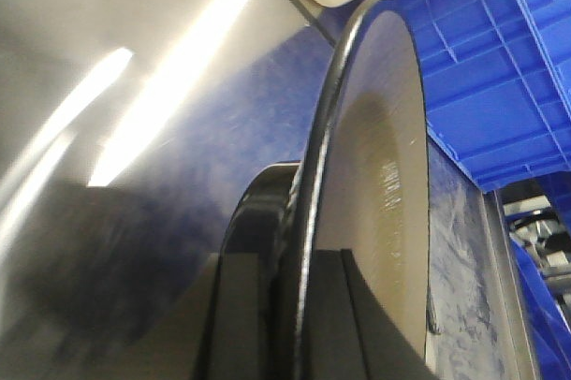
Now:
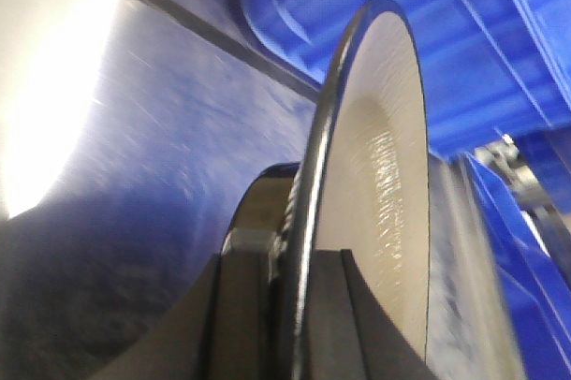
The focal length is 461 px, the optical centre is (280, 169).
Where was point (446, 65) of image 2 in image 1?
[492, 101]
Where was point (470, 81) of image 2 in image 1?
[508, 118]
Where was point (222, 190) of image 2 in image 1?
hidden
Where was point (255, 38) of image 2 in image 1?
hidden
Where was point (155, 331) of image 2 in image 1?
on the gripper
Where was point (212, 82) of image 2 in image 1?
hidden
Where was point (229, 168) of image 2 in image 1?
hidden
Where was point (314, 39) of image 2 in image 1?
hidden
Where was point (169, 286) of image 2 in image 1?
hidden
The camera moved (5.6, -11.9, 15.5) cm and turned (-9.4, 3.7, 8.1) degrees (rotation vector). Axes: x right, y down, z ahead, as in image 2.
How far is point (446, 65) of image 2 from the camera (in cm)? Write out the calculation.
In image 1: (492, 101)
Lens distortion: small
Without the rotation = (492, 101) rotated by (9.4, -3.7, -8.1) degrees = (448, -4)
Shift in y = -4 − 65 = -69 px
Pixels from centre = -4 − 169 = -173 px
Depth = (focal length × move down − pixels from centre × move ahead) / shift = (461 × (-11.9) − (-173) × 15.5) / (-69) = (-5485.9 − (-2681.5)) / (-69) = -2804.4 / (-69) = 40.6 cm
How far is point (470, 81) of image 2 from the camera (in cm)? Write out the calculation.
In image 1: (508, 118)
Lens distortion: small
Without the rotation = (508, 118) rotated by (9.4, -3.7, -8.1) degrees = (465, 12)
Shift in y = 12 − 81 = -69 px
Pixels from centre = 12 − 169 = -157 px
Depth = (focal length × move down − pixels from centre × move ahead) / shift = (461 × (-11.9) − (-157) × 15.5) / (-69) = (-5485.9 − (-2433.5)) / (-69) = -3052.4 / (-69) = 44.2 cm
